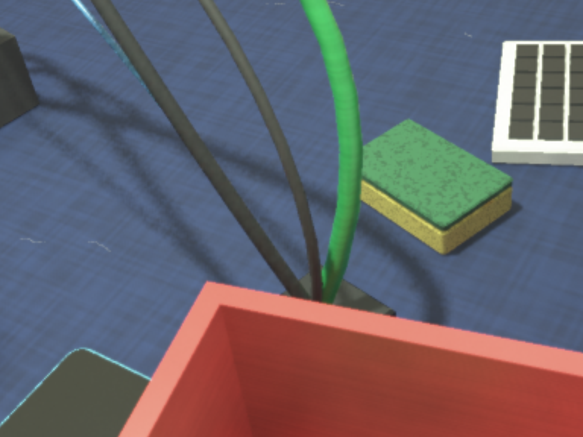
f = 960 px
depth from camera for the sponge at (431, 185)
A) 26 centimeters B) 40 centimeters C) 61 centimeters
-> C)
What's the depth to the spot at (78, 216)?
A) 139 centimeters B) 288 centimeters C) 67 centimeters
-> C)
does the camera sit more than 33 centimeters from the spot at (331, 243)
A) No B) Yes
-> B)
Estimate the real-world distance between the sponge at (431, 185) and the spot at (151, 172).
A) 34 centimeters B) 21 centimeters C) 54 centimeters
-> B)
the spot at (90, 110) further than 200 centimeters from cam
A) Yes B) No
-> B)
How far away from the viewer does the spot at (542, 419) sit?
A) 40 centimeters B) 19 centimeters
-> A)
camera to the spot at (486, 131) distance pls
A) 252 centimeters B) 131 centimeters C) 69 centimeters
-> C)
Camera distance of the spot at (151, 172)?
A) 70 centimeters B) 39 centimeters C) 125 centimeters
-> A)
